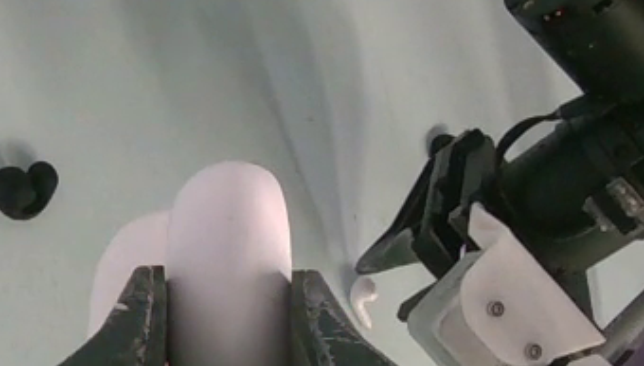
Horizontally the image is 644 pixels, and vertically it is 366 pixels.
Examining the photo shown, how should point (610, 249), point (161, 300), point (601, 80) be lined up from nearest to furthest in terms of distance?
point (161, 300), point (601, 80), point (610, 249)

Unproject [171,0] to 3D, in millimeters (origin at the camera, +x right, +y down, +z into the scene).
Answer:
(-71, -84, 374)

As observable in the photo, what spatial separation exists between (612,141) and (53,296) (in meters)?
0.232

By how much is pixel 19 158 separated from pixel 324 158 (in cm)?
18.4

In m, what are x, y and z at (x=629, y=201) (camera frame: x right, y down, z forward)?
(0.119, 0.007, 0.331)

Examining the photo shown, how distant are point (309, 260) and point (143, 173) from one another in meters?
0.119

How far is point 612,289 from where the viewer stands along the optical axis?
2.429ft

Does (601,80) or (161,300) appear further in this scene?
(601,80)

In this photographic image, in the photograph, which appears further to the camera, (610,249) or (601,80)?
(610,249)

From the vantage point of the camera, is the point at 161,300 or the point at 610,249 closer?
the point at 161,300

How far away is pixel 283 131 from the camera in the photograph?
1.403ft

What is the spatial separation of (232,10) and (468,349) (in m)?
0.209

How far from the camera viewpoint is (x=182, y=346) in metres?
0.136

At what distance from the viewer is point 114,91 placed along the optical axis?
349 millimetres

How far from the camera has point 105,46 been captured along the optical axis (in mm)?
345

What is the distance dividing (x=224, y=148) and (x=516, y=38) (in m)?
0.307

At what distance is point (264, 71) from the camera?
0.419 m

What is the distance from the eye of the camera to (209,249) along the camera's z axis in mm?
139

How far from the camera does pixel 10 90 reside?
312mm

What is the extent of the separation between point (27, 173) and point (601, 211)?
0.228 metres

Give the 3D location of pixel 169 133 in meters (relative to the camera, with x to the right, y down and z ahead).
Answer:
(-0.071, -0.023, 0.371)

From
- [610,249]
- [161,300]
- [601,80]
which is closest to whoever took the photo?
[161,300]

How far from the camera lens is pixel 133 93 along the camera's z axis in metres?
0.356
